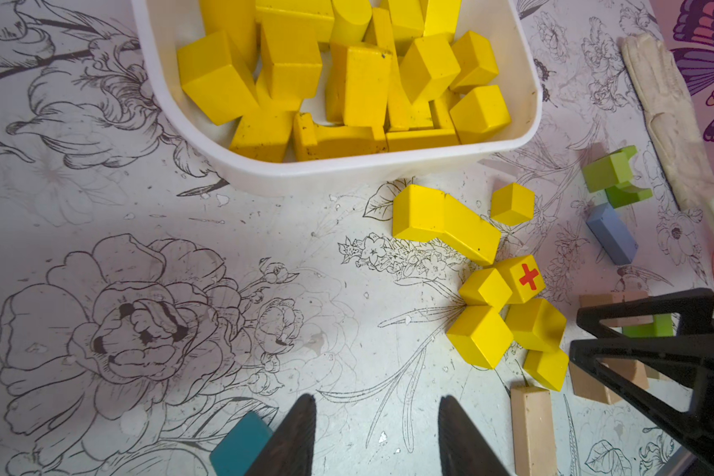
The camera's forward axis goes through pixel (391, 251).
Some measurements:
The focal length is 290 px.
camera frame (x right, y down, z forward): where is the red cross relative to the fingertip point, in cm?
(12.1, -3.2, 13.4)
